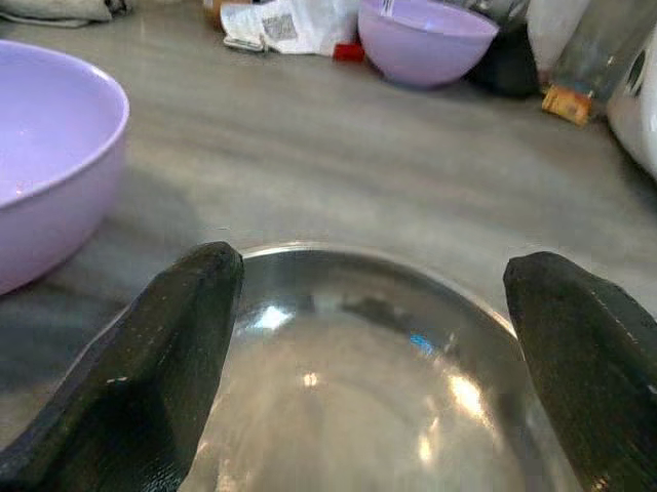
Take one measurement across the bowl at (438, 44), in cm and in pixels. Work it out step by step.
True span ≈ 12.0 cm
Opposite edges: (362, 44), (490, 44)
Span in pixels = 490 − 362 = 128 px
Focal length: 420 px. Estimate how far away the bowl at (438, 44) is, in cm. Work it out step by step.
Distance = focal length × true span ÷ span in pixels = 420 × 12.0 ÷ 128 = 39.4 cm
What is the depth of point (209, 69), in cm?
37.6
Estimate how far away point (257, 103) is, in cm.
33.8
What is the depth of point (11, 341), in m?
0.15
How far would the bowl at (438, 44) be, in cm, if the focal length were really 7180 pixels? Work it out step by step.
Distance = focal length × true span ÷ span in pixels = 7180 × 12.0 ÷ 128 = 673.1 cm
